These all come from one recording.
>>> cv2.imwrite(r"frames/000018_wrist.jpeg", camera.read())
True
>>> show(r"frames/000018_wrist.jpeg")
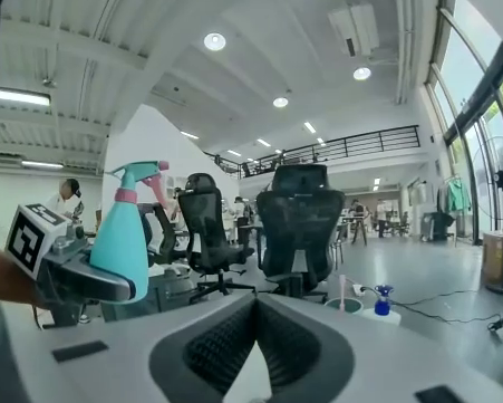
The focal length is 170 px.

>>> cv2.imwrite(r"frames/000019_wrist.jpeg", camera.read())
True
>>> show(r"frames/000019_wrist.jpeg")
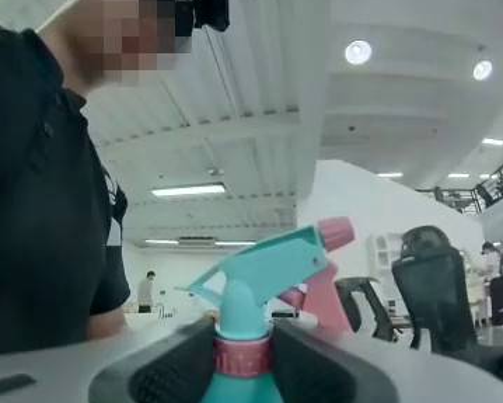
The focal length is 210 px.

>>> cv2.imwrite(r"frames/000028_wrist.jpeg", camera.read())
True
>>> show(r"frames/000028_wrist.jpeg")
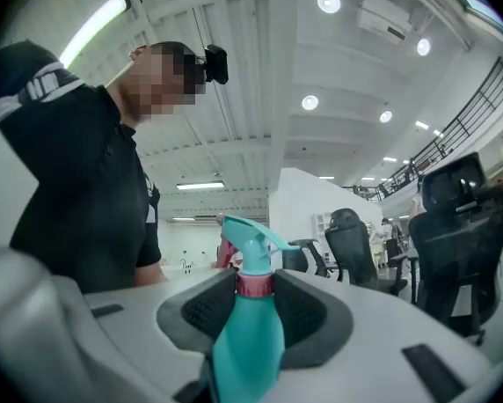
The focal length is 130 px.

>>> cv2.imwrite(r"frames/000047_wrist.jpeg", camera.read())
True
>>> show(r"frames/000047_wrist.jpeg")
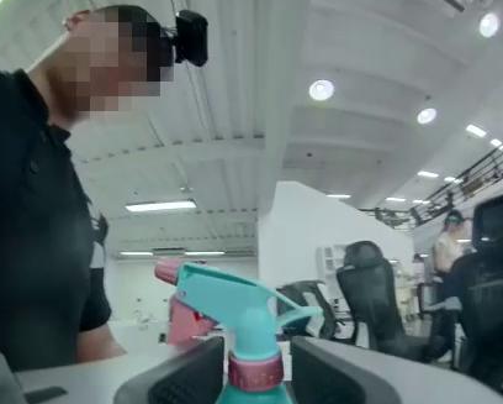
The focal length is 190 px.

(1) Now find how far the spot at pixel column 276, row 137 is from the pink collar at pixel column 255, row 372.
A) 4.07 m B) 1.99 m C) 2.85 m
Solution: B
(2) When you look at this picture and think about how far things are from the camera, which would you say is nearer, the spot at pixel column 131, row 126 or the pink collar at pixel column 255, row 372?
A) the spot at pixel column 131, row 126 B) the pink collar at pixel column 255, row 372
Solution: B
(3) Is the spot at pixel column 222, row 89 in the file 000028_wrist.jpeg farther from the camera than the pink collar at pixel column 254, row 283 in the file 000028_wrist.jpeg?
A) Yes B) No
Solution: A
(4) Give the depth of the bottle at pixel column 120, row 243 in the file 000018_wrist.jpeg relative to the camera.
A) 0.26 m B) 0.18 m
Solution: B
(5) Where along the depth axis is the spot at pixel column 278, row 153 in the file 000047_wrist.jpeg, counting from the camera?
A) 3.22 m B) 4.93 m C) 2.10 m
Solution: C
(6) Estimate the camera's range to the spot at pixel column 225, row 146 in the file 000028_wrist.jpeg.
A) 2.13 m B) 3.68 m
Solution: A
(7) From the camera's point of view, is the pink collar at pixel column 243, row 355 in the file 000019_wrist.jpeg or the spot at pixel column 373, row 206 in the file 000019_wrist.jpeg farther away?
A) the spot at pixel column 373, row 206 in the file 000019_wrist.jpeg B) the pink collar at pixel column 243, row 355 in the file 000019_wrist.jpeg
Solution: A
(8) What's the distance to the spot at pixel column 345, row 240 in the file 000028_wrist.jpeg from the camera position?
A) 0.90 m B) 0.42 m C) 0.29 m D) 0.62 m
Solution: A
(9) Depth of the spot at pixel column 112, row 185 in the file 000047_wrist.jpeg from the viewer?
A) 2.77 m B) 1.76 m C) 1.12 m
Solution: A
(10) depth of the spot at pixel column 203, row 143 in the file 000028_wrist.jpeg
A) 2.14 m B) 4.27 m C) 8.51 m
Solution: A
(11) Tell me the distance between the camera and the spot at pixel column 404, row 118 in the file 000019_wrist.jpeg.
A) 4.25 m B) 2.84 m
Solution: A
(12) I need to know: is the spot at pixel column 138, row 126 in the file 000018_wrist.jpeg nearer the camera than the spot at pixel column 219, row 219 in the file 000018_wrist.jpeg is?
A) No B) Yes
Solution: A
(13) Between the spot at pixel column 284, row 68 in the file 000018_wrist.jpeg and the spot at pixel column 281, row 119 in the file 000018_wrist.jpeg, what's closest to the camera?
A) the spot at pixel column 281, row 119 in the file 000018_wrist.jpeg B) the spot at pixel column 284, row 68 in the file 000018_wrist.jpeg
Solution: B
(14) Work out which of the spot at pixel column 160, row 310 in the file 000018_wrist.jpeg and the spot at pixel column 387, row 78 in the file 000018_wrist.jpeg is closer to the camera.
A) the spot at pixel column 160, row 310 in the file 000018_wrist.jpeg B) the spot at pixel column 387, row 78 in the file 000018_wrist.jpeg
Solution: A
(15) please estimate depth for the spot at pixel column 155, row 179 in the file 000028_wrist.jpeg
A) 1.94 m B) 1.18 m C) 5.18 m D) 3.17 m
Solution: D
